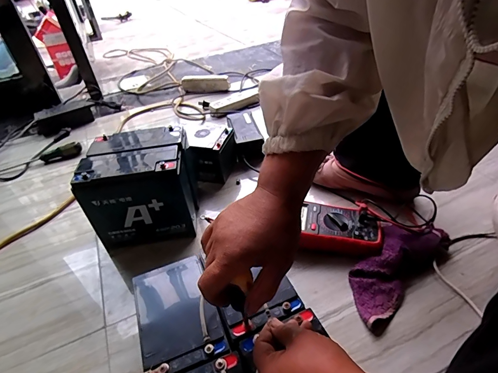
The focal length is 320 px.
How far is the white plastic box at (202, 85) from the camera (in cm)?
116.0
